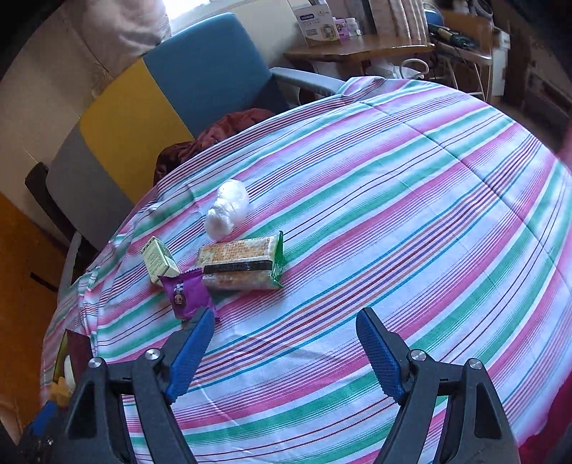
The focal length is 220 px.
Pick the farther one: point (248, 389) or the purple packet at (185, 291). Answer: Probably the purple packet at (185, 291).
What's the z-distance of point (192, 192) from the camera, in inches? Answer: Somewhere near 12.5 in.
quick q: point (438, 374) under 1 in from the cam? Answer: Nope
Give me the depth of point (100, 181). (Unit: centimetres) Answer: I'd say 64.3 cm.
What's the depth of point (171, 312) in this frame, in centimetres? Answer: Estimated at 23.1 cm.
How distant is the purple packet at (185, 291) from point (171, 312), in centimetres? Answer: Around 7.2 cm.
